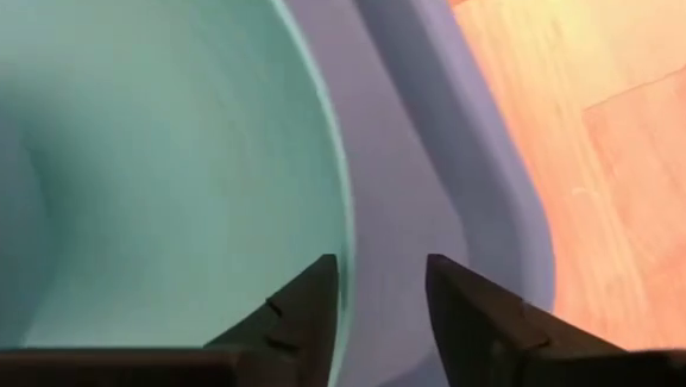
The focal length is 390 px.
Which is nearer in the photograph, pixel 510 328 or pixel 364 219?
pixel 510 328

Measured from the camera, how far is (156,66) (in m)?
0.14

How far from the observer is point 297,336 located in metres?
0.06

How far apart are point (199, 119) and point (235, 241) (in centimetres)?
4.7

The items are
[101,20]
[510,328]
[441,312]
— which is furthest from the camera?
[101,20]

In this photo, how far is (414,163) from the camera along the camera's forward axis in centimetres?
14.2

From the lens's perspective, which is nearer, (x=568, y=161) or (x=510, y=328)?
(x=510, y=328)

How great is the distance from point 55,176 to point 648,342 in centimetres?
23.4

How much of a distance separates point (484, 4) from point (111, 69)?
0.14 m

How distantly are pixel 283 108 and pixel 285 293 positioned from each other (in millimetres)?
81

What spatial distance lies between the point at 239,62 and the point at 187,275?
0.267 feet

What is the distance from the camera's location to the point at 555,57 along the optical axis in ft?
0.46

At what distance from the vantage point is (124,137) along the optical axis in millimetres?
143

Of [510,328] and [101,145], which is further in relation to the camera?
[101,145]

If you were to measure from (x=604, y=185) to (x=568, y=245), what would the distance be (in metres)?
0.03

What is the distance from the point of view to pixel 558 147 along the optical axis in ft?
0.47

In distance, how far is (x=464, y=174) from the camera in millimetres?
139

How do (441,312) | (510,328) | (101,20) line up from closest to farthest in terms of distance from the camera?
(510,328) < (441,312) < (101,20)

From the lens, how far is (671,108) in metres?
0.14

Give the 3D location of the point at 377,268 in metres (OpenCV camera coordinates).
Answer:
(0.013, 0.028, 0.143)

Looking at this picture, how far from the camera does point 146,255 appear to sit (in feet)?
0.48

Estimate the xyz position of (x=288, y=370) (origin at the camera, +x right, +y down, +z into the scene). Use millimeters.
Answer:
(-8, 25, 53)

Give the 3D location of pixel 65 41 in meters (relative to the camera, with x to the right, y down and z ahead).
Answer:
(-0.099, -0.054, 0.137)
